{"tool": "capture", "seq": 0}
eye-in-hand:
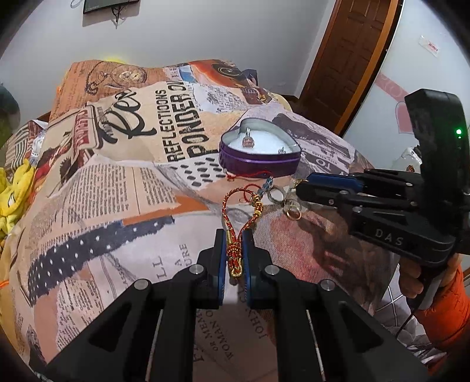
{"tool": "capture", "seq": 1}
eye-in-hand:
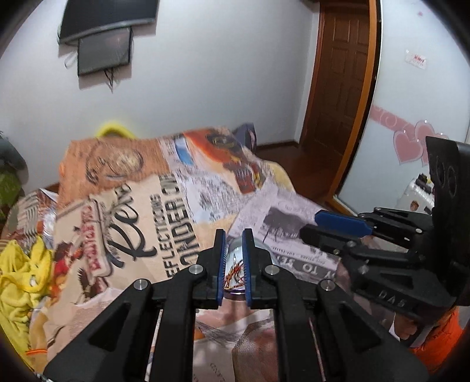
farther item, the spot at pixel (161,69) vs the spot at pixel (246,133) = the spot at pixel (246,133)
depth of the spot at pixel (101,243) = 26 centimetres
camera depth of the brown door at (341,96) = 147 centimetres
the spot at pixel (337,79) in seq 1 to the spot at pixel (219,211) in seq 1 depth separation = 104 centimetres
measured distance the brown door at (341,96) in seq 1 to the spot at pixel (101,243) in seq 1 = 210 centimetres
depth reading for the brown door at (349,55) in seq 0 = 118 centimetres
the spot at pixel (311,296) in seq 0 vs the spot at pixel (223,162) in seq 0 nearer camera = the spot at pixel (311,296) in seq 0
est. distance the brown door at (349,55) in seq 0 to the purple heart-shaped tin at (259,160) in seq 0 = 202 centimetres
